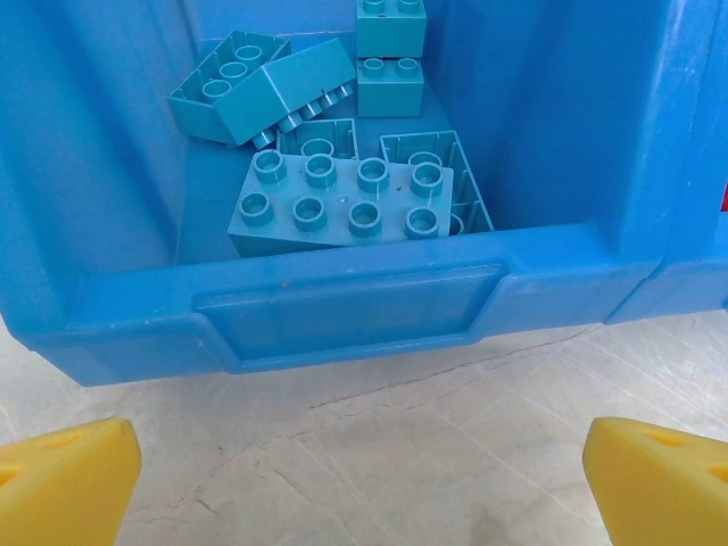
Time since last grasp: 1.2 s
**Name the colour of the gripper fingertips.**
Bright yellow

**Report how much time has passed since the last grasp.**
It has been 1.2 seconds since the last grasp.

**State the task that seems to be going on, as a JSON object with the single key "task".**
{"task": "picking up or sorting toy bricks in a bin"}

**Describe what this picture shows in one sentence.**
Several building bricks lie in a plastic bin on a stone-like surface, with two gripper fingertips visible at the bottom corners.

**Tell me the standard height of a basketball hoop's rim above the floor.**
A standard basketball rim is 10 feet (about 3.05 metres) above the floor.

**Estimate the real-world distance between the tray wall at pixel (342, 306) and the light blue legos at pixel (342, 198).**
Close to 3.7 cm.

